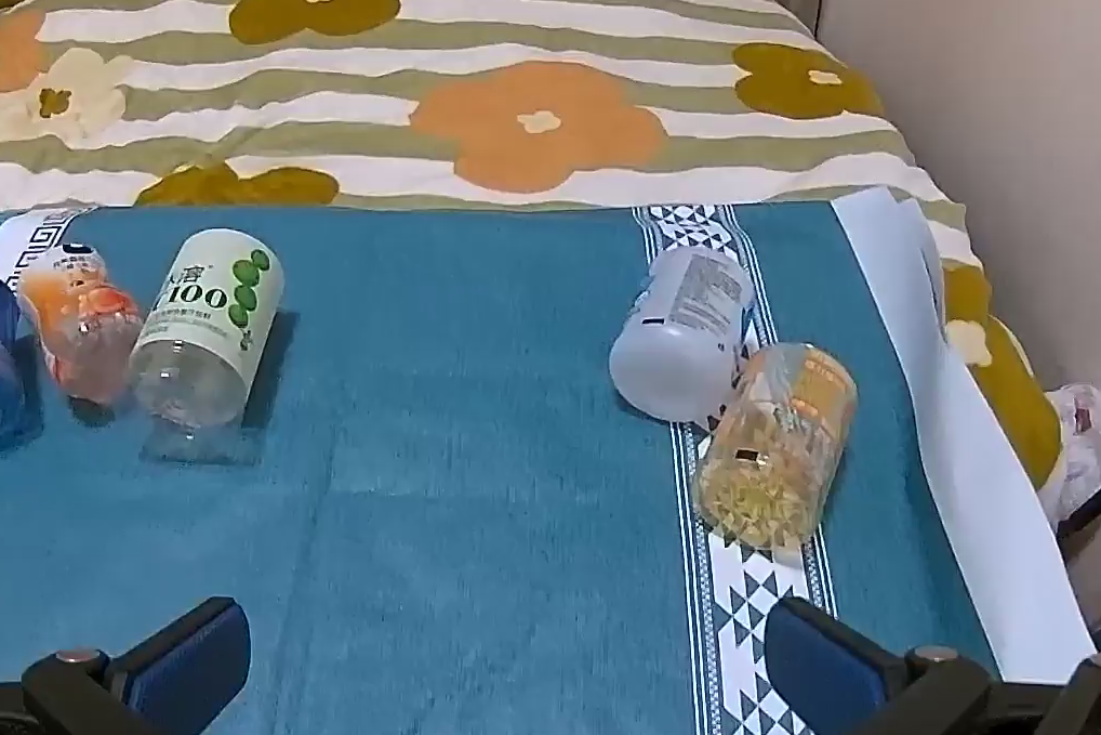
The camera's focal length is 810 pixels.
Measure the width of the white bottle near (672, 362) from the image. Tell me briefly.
5.4 centimeters or so.
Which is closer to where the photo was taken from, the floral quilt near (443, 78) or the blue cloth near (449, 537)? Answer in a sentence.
The blue cloth is the nearer one.
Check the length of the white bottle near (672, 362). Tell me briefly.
8.9 centimeters or so.
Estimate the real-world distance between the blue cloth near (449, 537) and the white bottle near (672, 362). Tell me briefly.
Just about 13.1 centimeters.
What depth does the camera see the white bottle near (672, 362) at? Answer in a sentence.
I'd say 37.0 centimeters.
